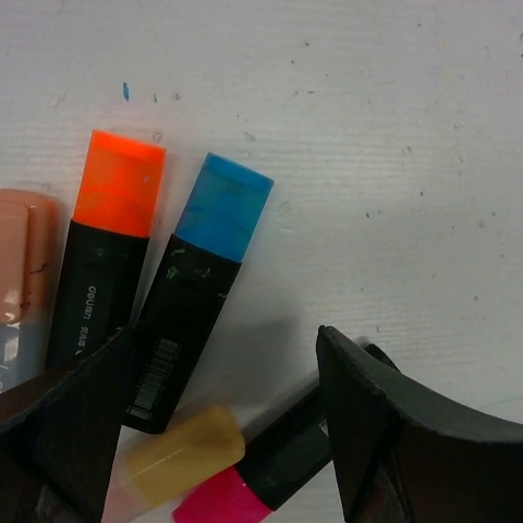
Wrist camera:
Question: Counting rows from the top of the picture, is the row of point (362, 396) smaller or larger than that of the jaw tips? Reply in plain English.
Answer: The row number is larger for point (362, 396).

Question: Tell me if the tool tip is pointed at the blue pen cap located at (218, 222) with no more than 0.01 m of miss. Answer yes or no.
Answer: no

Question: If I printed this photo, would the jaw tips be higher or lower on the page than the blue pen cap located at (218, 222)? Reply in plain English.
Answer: The jaw tips are lower in the photo.

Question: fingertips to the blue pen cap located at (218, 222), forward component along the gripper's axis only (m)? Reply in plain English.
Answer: 0.029 m forward.

